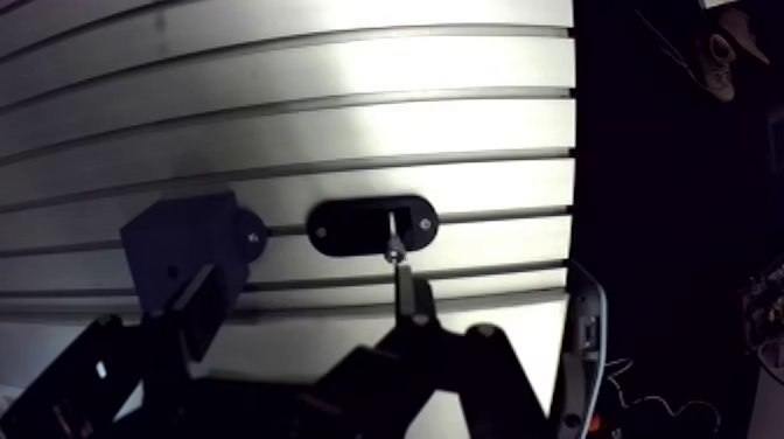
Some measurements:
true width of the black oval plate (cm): 4.3
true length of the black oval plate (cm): 10.3
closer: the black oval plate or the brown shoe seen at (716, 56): black oval plate
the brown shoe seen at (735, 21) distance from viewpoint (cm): 108.2
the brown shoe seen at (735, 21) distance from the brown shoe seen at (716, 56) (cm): 21.2
